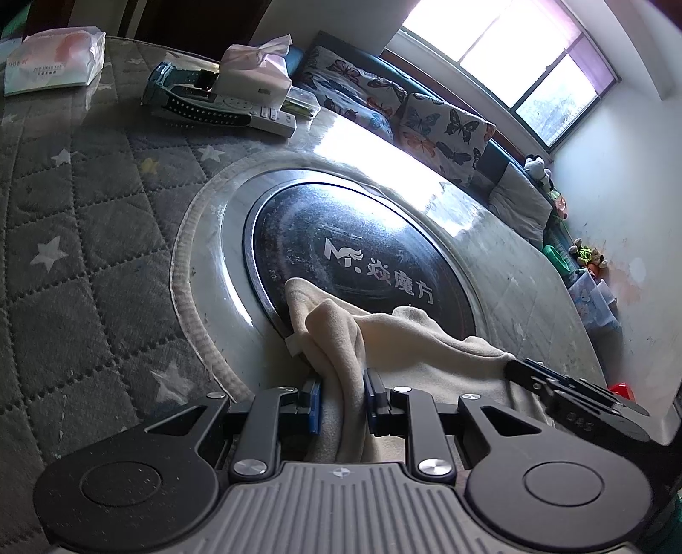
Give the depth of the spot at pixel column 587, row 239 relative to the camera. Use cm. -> 201.9
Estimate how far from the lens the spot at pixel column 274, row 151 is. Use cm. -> 29.0
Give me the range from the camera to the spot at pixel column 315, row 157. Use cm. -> 32.7
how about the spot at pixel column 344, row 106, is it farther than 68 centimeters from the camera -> Yes.
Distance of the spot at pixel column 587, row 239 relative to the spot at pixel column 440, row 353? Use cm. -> 272.3
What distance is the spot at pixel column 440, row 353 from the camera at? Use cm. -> 20.6
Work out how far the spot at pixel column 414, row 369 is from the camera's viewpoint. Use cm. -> 19.7
